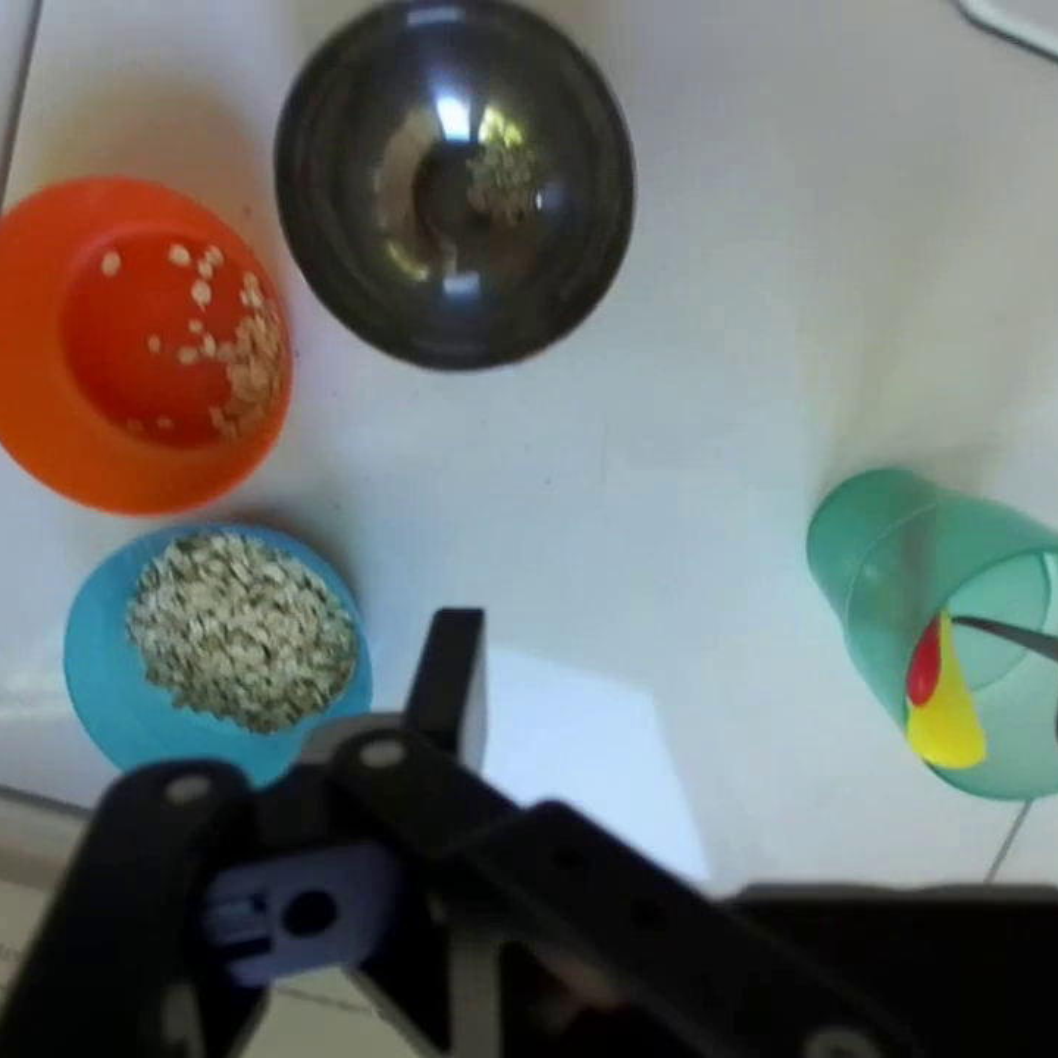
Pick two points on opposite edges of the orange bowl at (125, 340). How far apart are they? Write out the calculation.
Real span ≈ 12.2 cm
Edges: (111, 178), (137, 515)
Span in pixels = √((137 − 111)² + (515 − 178)²) = 338 px
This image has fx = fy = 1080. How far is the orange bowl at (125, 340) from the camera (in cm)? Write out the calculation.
Depth = focal length × real span / span in pixels = 1080 × 12.2 / 338 = 39.0 cm
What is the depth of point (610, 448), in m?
0.451
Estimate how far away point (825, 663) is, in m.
0.489
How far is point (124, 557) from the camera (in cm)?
42.2
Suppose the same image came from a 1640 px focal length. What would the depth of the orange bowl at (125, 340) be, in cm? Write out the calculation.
Depth = focal length × real span / span in pixels = 1640 × 12.2 / 338 = 59.2 cm
